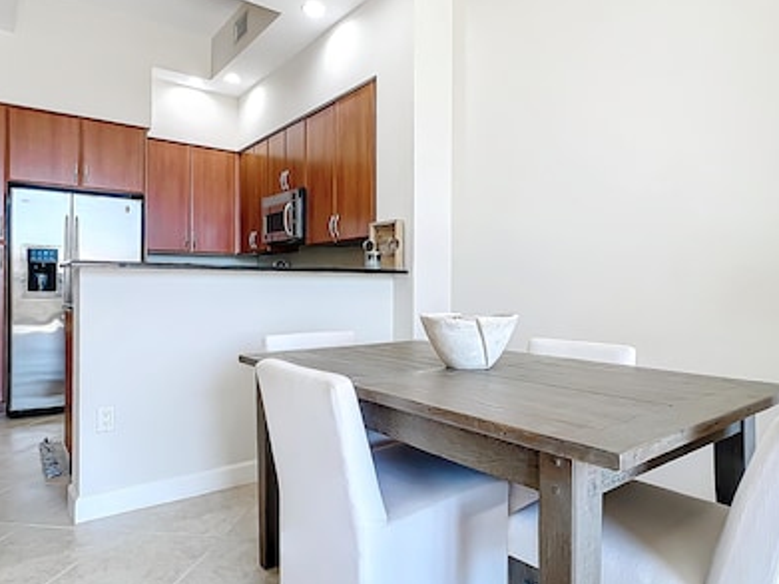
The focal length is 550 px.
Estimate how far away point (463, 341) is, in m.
1.609
